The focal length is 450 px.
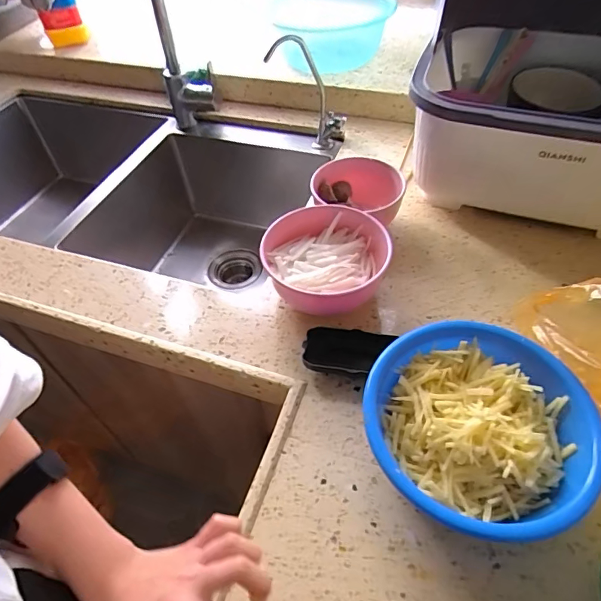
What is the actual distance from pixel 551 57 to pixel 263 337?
57.8 cm

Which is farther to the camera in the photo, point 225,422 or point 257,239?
point 257,239

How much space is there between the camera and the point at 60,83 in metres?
1.066

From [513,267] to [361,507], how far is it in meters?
0.368

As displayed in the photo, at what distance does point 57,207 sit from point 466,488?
1.199 meters

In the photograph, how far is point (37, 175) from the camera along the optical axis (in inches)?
42.62

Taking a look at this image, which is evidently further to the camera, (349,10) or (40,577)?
(349,10)

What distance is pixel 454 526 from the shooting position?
33.8 centimetres

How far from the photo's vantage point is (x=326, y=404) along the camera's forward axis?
48.0cm

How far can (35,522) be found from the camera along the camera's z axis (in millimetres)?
316

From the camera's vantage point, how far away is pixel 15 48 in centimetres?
109.6

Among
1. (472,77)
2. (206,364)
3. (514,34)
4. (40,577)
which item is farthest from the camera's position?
(472,77)

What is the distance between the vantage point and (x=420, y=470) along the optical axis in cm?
40.3

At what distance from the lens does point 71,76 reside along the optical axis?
1.059 m

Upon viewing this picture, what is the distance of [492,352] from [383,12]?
778 mm

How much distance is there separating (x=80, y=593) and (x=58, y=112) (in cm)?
107.7

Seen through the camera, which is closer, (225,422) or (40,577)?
(40,577)

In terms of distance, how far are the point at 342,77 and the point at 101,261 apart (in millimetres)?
573

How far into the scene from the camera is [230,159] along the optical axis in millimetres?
917

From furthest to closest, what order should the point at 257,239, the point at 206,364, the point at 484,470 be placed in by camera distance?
the point at 257,239 → the point at 206,364 → the point at 484,470

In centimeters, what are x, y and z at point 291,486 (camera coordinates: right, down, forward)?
(-0.9, 17.7, 42.6)

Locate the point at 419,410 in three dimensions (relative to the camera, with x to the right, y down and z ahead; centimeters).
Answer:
(11.1, 10.2, 41.8)

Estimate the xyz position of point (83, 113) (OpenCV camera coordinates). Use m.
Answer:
(-0.505, -0.436, 1.044)
